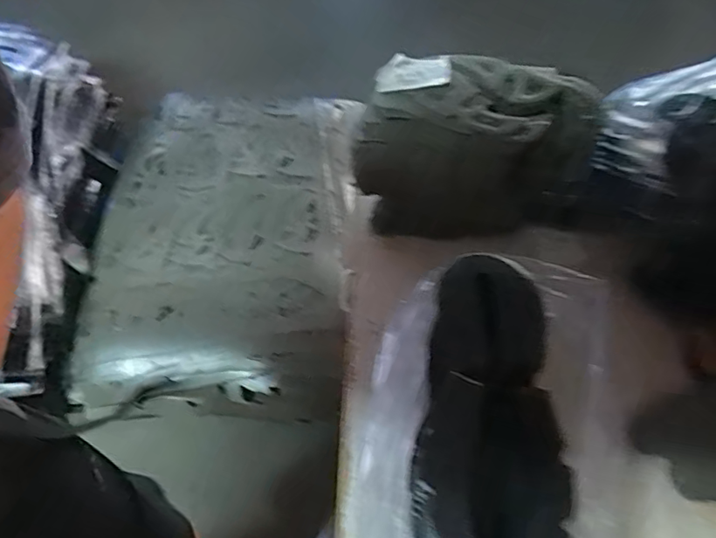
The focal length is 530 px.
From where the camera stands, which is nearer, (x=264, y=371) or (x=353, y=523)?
(x=353, y=523)

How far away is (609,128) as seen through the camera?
53.7cm

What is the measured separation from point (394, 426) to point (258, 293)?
0.762m

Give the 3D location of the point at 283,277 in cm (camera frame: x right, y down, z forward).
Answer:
(-17.0, 1.9, 121.3)

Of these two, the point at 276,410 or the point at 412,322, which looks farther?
the point at 276,410

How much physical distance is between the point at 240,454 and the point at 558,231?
3.190 ft

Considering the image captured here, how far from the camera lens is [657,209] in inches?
20.40

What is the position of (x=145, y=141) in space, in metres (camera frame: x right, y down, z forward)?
(-0.596, -0.359, 1.490)

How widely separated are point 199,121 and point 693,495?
1.454 m

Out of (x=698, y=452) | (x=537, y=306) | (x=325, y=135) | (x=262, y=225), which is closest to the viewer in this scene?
(x=537, y=306)

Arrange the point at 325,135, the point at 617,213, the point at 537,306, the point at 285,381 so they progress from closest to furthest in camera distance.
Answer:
the point at 537,306 < the point at 617,213 < the point at 285,381 < the point at 325,135

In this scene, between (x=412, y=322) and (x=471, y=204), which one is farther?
(x=471, y=204)

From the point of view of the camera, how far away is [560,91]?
526mm

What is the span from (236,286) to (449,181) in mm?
747

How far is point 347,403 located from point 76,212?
1158 millimetres

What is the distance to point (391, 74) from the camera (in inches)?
22.26

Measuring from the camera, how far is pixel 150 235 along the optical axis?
1.278 m

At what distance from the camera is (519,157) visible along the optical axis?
1.682 ft

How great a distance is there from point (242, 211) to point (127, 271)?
30.5 centimetres

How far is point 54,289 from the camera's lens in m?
1.175

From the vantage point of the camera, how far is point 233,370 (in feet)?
3.711

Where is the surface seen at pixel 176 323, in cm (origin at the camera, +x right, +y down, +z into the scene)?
(-40.0, 12.0, 117.3)

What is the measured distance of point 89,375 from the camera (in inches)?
45.60
